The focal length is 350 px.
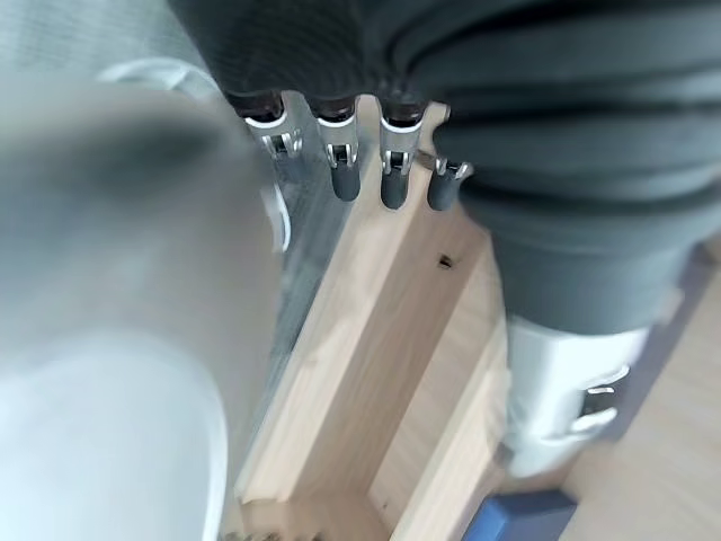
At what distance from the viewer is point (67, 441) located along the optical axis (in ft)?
0.335

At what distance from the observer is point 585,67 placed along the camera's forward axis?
6.6 centimetres

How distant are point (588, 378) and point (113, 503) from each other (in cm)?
18.2

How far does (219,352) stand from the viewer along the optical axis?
0.420 feet

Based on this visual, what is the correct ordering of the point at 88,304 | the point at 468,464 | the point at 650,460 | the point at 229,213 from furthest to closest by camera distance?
the point at 650,460, the point at 468,464, the point at 229,213, the point at 88,304

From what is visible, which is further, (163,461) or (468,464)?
(468,464)

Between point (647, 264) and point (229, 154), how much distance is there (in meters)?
0.157

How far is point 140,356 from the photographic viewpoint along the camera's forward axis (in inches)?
4.38

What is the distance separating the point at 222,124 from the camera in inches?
5.94

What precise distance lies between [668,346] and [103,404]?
0.660 meters

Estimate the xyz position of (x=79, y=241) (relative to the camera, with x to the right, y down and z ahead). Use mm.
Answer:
(-92, -16, 112)

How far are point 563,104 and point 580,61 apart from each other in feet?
0.037

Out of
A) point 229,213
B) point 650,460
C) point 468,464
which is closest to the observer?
point 229,213

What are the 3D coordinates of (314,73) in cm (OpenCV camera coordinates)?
(-1.1, -4.2, 6.9)

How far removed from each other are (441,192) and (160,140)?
111mm

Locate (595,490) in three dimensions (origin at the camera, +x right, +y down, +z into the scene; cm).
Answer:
(35.9, 31.8, 56.1)

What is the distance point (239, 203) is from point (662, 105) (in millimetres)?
136

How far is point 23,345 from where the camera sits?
97mm

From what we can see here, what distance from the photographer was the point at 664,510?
0.490 m

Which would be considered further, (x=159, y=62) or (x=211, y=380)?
(x=159, y=62)

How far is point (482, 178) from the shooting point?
0.113 meters

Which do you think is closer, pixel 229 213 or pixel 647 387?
pixel 229 213

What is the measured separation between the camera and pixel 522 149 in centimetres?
8.7
